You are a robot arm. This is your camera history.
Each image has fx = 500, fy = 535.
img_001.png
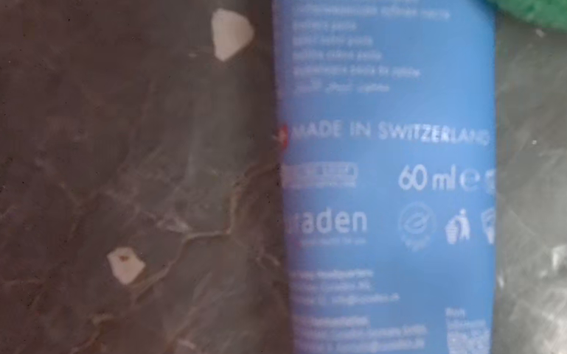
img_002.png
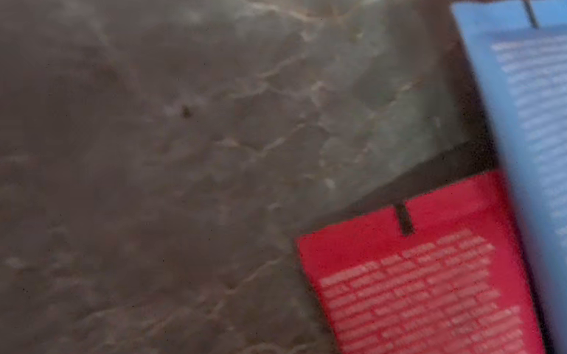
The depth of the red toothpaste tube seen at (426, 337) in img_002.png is 9.1 cm.
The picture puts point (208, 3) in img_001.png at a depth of 10.5 cm.
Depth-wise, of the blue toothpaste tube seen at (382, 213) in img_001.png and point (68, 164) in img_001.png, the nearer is the blue toothpaste tube seen at (382, 213) in img_001.png.
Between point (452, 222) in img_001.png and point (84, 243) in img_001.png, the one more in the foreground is point (452, 222) in img_001.png.
